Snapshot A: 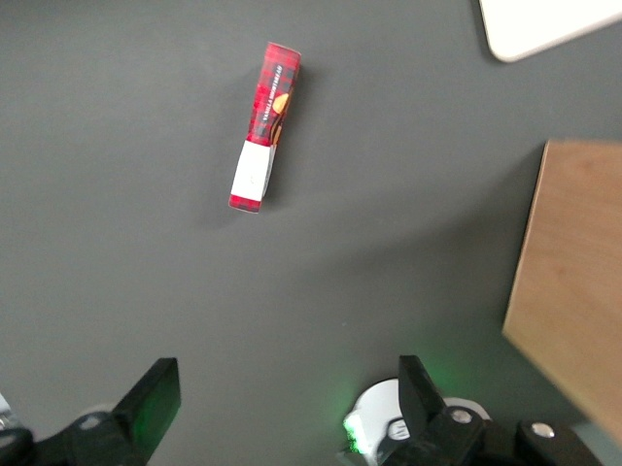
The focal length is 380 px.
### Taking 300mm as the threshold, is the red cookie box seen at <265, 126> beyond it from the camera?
Yes

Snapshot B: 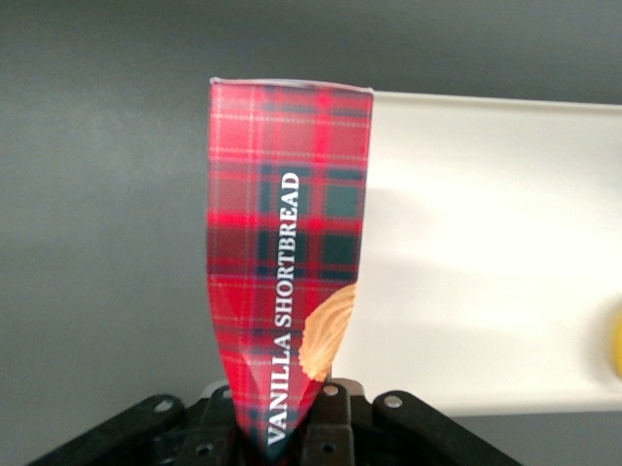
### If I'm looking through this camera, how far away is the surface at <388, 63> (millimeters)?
304

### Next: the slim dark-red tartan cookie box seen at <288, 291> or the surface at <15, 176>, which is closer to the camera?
slim dark-red tartan cookie box seen at <288, 291>

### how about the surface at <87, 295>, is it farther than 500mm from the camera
No

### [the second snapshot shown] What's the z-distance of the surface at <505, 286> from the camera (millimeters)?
326

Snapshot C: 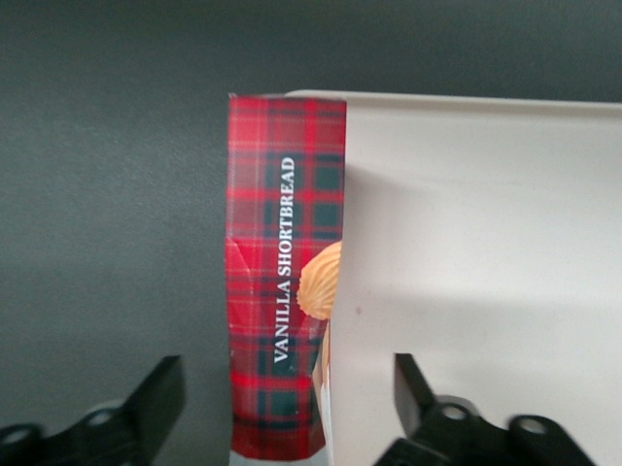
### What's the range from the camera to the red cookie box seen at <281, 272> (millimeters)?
127

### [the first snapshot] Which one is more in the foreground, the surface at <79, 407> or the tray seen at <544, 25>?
tray seen at <544, 25>

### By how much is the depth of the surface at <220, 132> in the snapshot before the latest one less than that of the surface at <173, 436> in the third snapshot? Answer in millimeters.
135

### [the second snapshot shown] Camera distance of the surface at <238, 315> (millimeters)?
93

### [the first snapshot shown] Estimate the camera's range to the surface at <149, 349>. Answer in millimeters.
672

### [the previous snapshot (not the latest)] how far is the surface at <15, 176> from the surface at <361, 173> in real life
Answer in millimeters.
309

